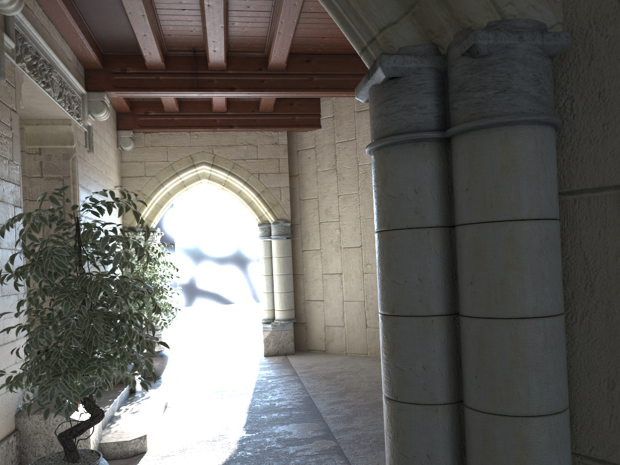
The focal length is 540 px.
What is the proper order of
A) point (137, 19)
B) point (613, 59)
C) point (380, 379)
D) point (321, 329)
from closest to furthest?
point (613, 59) → point (137, 19) → point (380, 379) → point (321, 329)

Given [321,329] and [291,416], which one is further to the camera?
[321,329]

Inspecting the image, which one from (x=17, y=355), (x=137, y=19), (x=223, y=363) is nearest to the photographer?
(x=17, y=355)

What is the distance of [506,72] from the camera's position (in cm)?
127

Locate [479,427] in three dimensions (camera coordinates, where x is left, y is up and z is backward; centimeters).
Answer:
(-42, -42, -132)

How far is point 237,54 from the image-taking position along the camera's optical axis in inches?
211

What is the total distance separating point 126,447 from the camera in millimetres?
3445

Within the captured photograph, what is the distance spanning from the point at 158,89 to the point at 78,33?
3.23 feet

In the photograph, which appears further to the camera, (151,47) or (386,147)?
(151,47)

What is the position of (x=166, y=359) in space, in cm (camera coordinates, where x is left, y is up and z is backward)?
(158, -112, -588)

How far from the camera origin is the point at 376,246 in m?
1.52

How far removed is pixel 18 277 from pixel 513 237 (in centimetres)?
204

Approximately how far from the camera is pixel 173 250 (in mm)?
8653

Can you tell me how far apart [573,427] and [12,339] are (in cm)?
302

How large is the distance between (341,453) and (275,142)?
464 centimetres

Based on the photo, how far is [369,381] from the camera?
528 centimetres

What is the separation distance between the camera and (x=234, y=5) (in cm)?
439

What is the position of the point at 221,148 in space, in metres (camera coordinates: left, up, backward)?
(1.15, 1.42, -6.94)

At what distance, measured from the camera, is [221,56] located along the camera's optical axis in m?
4.99

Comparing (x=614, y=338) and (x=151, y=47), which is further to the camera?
(x=151, y=47)

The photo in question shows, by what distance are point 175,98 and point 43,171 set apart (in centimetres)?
204

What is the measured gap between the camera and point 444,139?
142 cm

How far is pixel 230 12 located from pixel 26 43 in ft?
5.45
